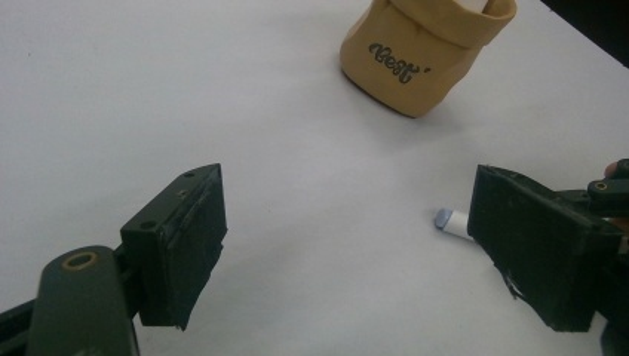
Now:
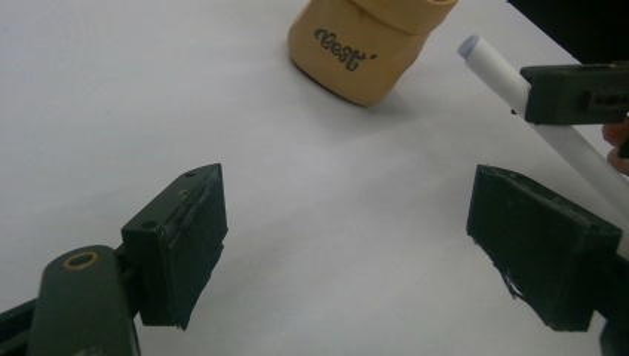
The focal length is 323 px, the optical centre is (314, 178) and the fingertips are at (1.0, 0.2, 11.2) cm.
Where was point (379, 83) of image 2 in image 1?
[429, 96]
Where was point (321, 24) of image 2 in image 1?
[376, 39]
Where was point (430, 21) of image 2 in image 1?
[485, 35]
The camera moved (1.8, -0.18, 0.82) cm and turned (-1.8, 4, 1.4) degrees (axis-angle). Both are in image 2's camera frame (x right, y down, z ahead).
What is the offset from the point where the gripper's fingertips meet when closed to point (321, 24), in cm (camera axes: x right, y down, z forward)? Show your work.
In image 1: (376, 39)
Lens distortion: small
Corrected for the turn = (376, 39) rotated by (1.8, -4, -1.4) degrees = (350, 27)
Disparity in x = 350 - 321 = 29 px
Pixels from centre = 350 - 314 = 36 px
Depth = (focal length * move right - pixels from centre * move ahead) / disparity = (323 * 1.8 - 36 * 0.82) / 29 = (581.4 - 29.52) / 29 = 551.88 / 29 = 19.0 cm
Right of the camera = (x - centre x) * depth / focal length = (321 - 314) * 19.0 / 323 = 0.4 cm
Down from the camera = (y - centre y) * depth / focal length = (24 - 178) * 19.0 / 323 = -9.1 cm
From the fingertips = (right, down, depth) - fingertips = (0.4, -9.1, 19.0) - (1.0, 0.2, 11.2) = (-0.6, -9.3, 7.8) cm
Would closing now pinch that exact spot? no
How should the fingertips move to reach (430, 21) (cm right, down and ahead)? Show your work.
In image 1: (485, 35)
Lens distortion: small
Corrected for the turn = (485, 35) rotated by (1.8, -4, -1.4) degrees = (456, 24)
Disparity in x = 456 - 430 = 26 px
Pixels from centre = 456 - 314 = 142 px
Depth = (focal length * move right - pixels from centre * move ahead) / disparity = (323 * 1.8 - 142 * 0.82) / 26 = (581.4 - 116.44) / 26 = 464.96 / 26 = 17.9 cm
Right of the camera = (x - centre x) * depth / focal length = (430 - 314) * 17.9 / 323 = 6.4 cm
Down from the camera = (y - centre y) * depth / focal length = (21 - 178) * 17.9 / 323 = -8.7 cm
From the fingertips = (right, down, depth) - fingertips = (6.4, -8.7, 17.9) - (1.0, 0.2, 11.2) = (5.4, -8.9, 6.7) cm
Would closing now pinch that exact spot? no
